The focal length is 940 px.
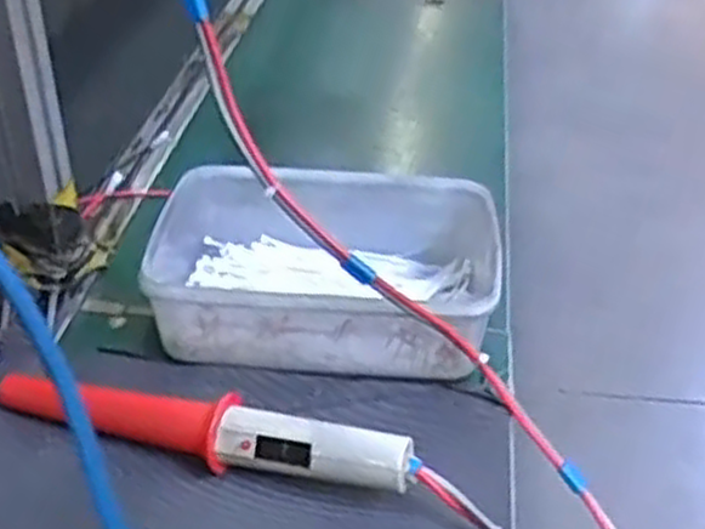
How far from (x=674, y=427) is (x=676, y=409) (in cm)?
4.2

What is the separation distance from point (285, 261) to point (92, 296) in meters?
0.141

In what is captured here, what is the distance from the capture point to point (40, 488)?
1.662ft

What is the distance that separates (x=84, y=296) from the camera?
0.662m

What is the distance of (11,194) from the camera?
600mm

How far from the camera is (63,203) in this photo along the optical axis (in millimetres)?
636

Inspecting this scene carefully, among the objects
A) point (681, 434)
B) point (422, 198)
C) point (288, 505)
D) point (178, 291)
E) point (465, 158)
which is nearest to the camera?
point (288, 505)

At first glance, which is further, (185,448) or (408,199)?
(408,199)

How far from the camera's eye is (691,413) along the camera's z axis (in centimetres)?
161.7

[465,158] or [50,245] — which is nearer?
[50,245]

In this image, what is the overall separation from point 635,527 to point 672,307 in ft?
1.959

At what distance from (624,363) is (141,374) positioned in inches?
50.35

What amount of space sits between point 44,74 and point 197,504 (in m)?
0.280

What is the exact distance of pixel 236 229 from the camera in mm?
715

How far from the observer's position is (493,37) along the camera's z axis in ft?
4.032

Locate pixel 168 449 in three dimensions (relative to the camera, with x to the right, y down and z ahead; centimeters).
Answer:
(-10.4, 10.4, 53.1)

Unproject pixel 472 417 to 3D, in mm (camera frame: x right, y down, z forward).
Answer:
(72, 93, 568)

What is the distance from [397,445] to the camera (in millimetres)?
496

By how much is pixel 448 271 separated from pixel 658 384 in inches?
43.94

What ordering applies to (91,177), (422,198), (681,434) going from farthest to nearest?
(681,434), (91,177), (422,198)

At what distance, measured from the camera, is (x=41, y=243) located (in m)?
0.621

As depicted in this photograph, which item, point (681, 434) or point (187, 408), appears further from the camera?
point (681, 434)

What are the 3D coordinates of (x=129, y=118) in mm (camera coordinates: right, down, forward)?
(-253, -166, 1065)
